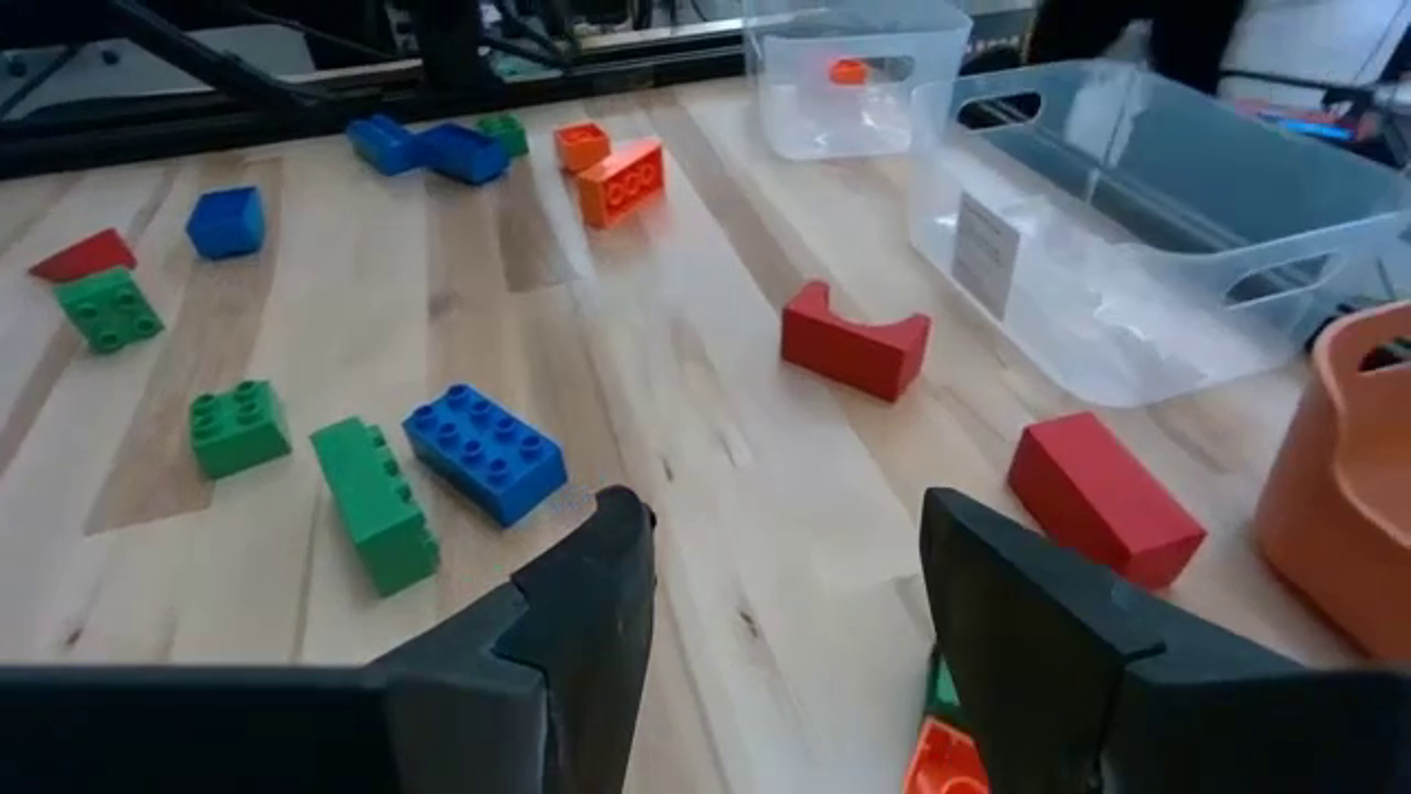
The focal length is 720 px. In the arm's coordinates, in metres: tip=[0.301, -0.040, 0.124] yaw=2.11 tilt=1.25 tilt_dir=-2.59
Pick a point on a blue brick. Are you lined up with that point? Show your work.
Blue brick: at (492, 455)
Going straight down, the gripper lands: below the picture
Error right in the picture ~ -0.102 m
Error up in the picture ~ 0.128 m
Picture right, in the arm's axes = (cos(yaw), sin(yaw)) = (cos(2.11), sin(2.11)) = (-0.513, 0.858)
Picture up, in the arm's axes = (-sin(yaw), cos(yaw)) = (-0.858, -0.513)
Move = error right * picture right + error up * picture up = -0.102 * (-0.513, 0.858) + 0.128 * (-0.858, -0.513) = (-0.057, -0.153) m
New position = tip + move = (0.301, -0.040) + (-0.057, -0.153) = (0.244, -0.193) m
Distance to move = sqrt((-0.057)**2 + (-0.153)**2) = 0.163 m
Lined up (within 0.02 m)? 0.163 >= 0.02, so no
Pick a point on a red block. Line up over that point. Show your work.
Red block: at (1099, 506)
Going straight down, the gripper lands: below the picture
Error right in the picture ~ 0.114 m
Error up in the picture ~ 0.089 m
Picture right, in the arm's axes = (cos(yaw), sin(yaw)) = (cos(2.11), sin(2.11)) = (-0.513, 0.858)
Picture up, in the arm's axes = (-sin(yaw), cos(yaw)) = (-0.858, -0.513)
Move = error right * picture right + error up * picture up = 0.114 * (-0.513, 0.858) + 0.089 * (-0.858, -0.513) = (-0.135, 0.052) m
New position = tip + move = (0.301, -0.040) + (-0.135, 0.052) = (0.166, 0.012) m
Distance to move = sqrt((-0.135)**2 + 0.052**2) = 0.145 m
Already lined up (within 0.02 m)? 0.145 >= 0.02, so no
